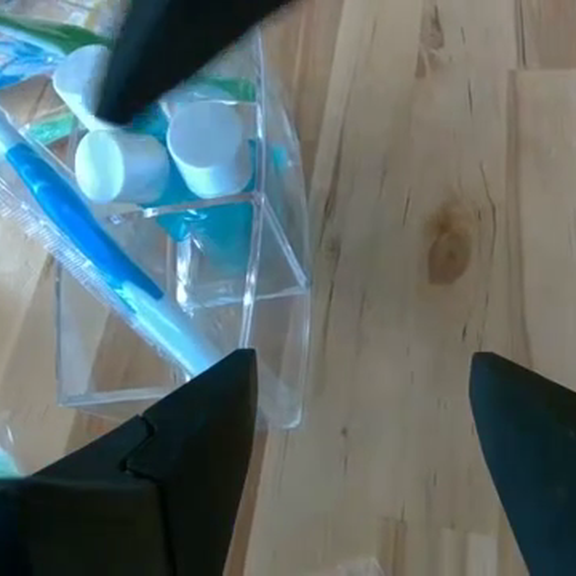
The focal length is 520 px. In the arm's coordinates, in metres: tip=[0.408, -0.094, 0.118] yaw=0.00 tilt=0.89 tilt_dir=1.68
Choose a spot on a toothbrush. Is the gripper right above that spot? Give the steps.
Toothbrush: at (189, 346)
Spot straight below the gripper: (378, 474)
Gap right in the picture: about -0.063 m
Gap up in the picture: about 0.038 m
Picture right, in the arm's axes = (cos(yaw), sin(yaw)) = (cos(0.00), sin(0.00)) = (1.000, 0.000)
Picture up, in the arm's axes = (-sin(yaw), cos(yaw)) = (0.000, 1.000)
Move = gap right * picture right + gap up * picture up = -0.063 * (1.000, 0.000) + 0.038 * (0.000, 1.000) = (-0.063, 0.038) m
Goal = tip + move = (0.408, -0.094) + (-0.063, 0.038) = (0.345, -0.056) m
Length of the move = sqrt((-0.063)^2 + 0.038^2) = 0.074 m
Lined up (within 0.02 m)? 0.074 >= 0.02, so no
